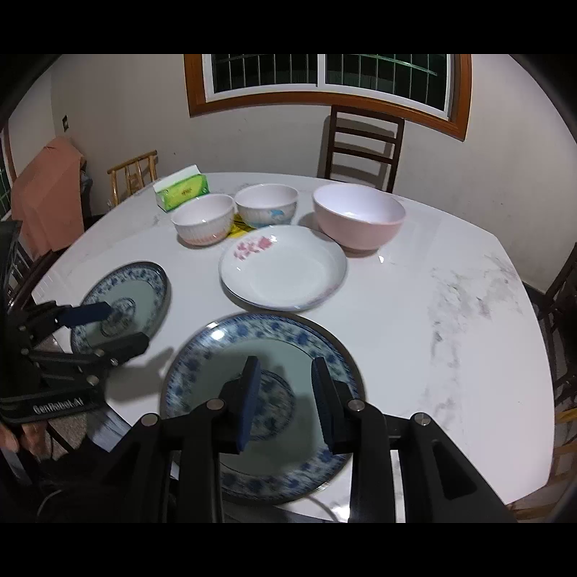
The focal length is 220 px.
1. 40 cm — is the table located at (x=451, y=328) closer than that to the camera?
Yep.
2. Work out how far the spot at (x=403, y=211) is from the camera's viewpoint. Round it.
29 cm.
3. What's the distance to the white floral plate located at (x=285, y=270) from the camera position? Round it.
32 cm.
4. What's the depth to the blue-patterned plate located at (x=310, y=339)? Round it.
23 cm.
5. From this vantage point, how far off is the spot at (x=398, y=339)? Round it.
24 cm.
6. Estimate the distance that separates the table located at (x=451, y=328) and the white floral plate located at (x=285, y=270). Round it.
26 cm.
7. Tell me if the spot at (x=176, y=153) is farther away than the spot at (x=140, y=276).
Yep.
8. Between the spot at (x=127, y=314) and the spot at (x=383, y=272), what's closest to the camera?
The spot at (x=127, y=314).
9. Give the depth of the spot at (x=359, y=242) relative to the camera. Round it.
29 cm.
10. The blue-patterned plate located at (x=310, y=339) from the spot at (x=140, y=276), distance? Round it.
29 cm.
